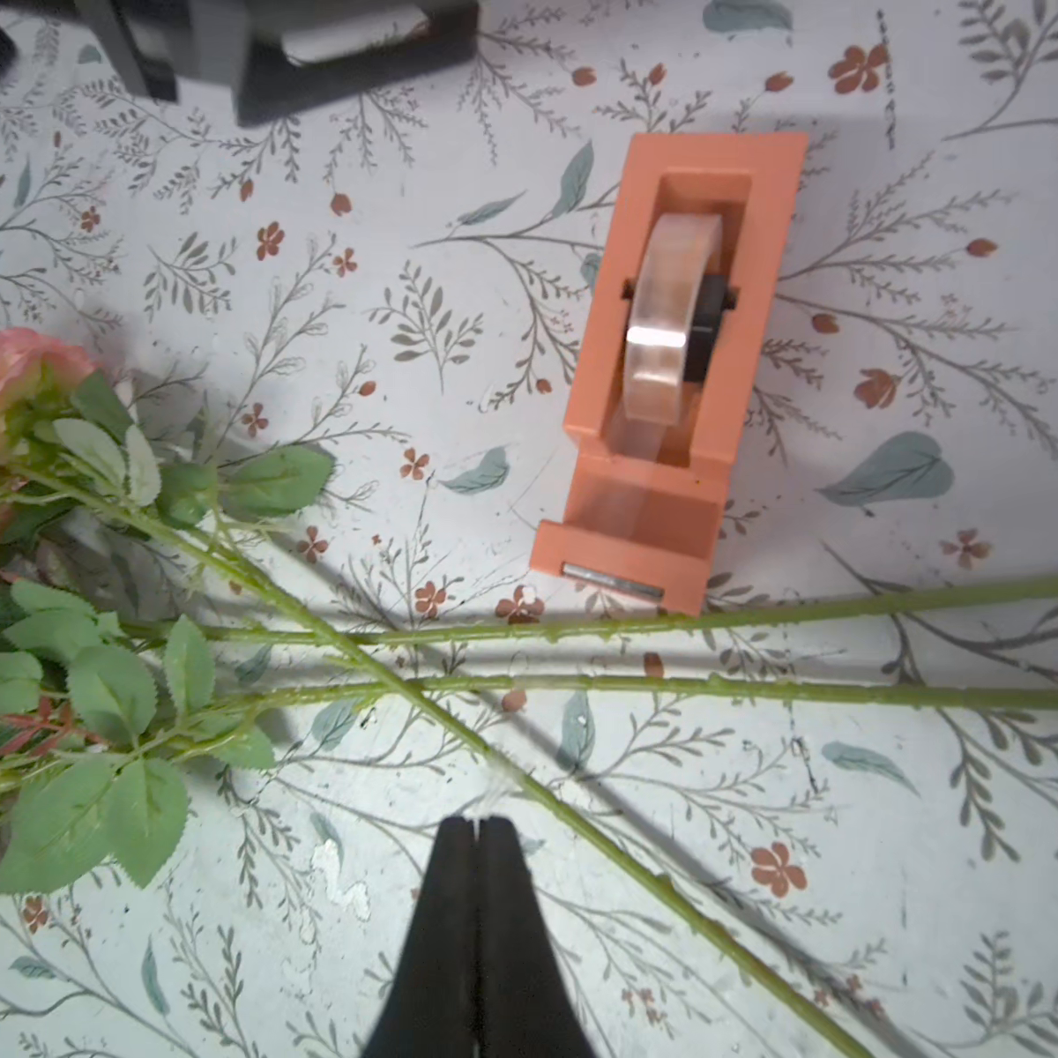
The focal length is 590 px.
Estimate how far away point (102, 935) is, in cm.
26.4
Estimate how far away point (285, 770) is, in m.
0.241
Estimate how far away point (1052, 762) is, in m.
0.157
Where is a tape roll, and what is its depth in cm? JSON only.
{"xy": [681, 251], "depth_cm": 14.0}
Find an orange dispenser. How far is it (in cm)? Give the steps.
Pixel: (669, 354)
Opposite edges: (614, 590), (721, 134)
Size in pixels = √((721 - 614)² + (590 - 134)²) = 468 px
Actual size ≈ 11.1 cm
Depth = focal length · actual size / size in pixels = 590 · 11.1 / 468 = 14.0 cm
